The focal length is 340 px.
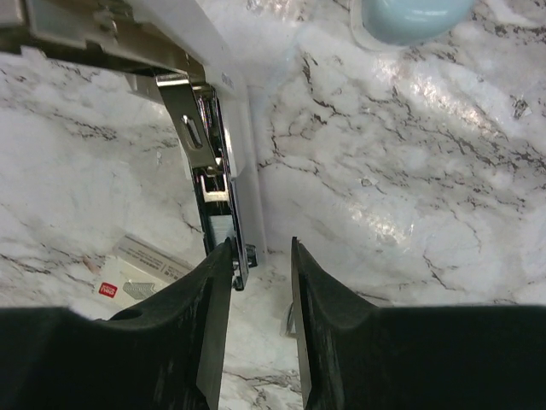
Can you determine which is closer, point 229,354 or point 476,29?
point 476,29

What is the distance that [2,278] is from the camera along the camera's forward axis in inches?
8.03

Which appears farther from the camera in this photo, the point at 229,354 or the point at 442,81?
the point at 229,354

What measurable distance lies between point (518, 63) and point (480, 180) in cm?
5.0

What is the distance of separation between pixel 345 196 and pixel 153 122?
0.320ft

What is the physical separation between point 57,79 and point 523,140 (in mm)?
211

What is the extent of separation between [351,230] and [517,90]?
0.09m

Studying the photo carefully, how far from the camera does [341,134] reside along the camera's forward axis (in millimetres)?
151

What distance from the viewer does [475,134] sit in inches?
5.72

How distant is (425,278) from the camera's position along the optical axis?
0.578ft

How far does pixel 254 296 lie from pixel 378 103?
4.75 inches

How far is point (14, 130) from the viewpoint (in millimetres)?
164

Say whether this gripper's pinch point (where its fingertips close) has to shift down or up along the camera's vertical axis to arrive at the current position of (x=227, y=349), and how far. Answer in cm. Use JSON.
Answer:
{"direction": "down", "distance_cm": 7.0}

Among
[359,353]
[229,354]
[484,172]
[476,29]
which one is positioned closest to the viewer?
[359,353]

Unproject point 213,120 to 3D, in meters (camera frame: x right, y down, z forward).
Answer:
(-0.022, -0.031, 0.121)

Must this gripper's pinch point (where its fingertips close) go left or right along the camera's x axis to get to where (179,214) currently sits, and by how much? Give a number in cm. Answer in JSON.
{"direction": "left", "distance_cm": 4.4}

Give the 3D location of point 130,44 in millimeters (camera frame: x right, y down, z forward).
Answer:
(-31, -35, 71)

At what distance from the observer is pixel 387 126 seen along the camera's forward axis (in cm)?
14.8

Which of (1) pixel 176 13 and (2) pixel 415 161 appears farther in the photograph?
(2) pixel 415 161

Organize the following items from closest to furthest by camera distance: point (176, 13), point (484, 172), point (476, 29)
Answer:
point (176, 13), point (476, 29), point (484, 172)

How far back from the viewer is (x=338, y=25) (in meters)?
0.13

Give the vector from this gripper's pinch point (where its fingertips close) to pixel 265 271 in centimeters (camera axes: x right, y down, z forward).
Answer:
(0.1, 1.6, 3.5)

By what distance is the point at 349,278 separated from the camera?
0.592 ft

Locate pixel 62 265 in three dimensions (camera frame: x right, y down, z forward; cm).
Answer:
(-12.5, 3.4, 19.5)

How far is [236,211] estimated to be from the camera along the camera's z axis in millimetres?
144

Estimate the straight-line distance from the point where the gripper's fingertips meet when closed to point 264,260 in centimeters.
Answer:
3.2
